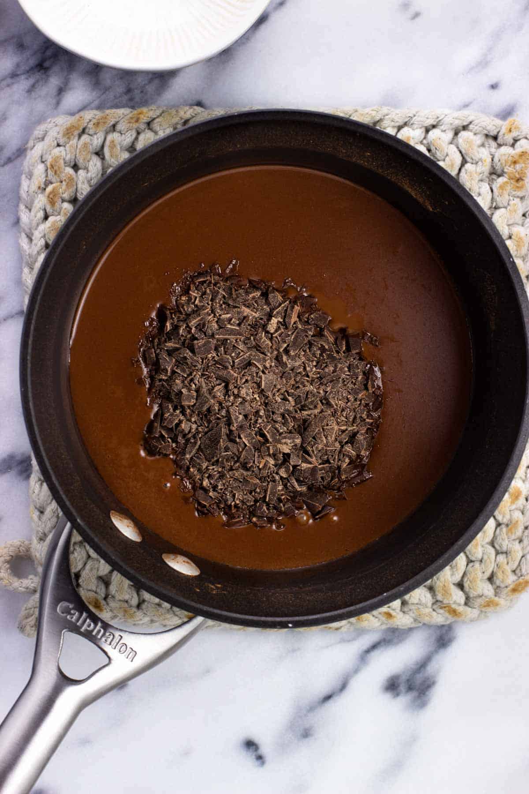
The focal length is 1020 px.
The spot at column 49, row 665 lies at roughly 14.8 inches from the camera.
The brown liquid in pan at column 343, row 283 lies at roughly 15.4 inches from the camera.
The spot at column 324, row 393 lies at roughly 15.3 inches from the camera.
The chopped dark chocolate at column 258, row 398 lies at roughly 15.2 inches from the camera.
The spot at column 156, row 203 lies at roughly 15.3 inches from the camera.
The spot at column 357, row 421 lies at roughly 15.4 inches from the camera.
